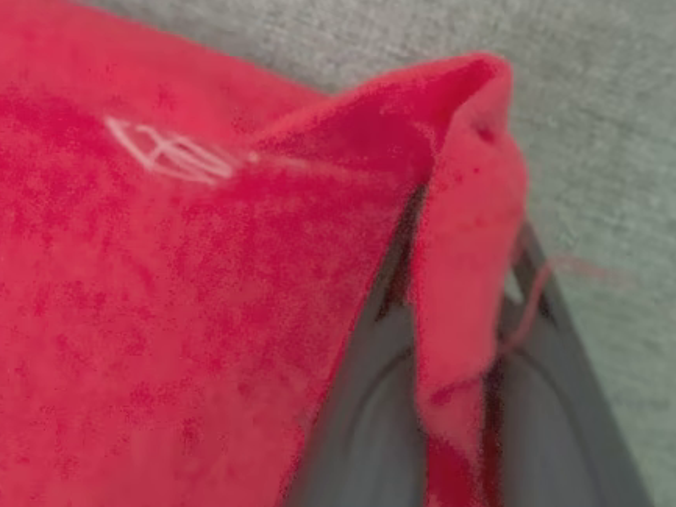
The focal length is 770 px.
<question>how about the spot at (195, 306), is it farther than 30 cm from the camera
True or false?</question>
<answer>False.</answer>
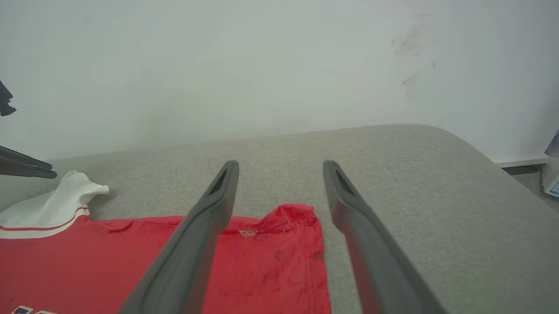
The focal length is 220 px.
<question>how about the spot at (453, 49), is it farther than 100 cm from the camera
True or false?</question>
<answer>False.</answer>
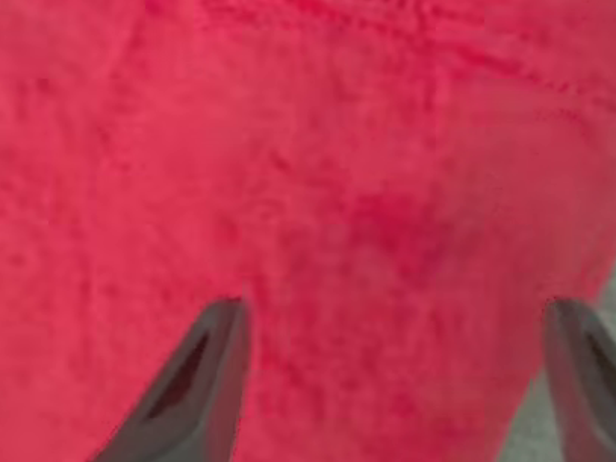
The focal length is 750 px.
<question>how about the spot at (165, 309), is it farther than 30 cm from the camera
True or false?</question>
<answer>False.</answer>
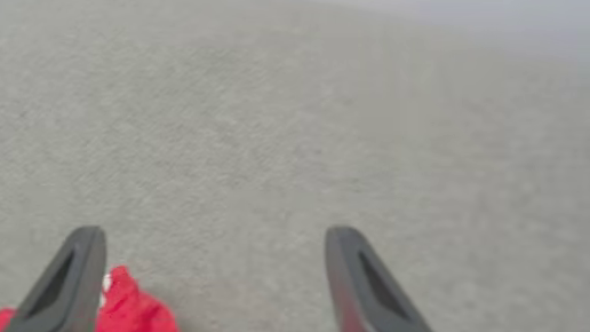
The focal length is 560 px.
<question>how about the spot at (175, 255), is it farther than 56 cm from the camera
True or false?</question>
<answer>False.</answer>
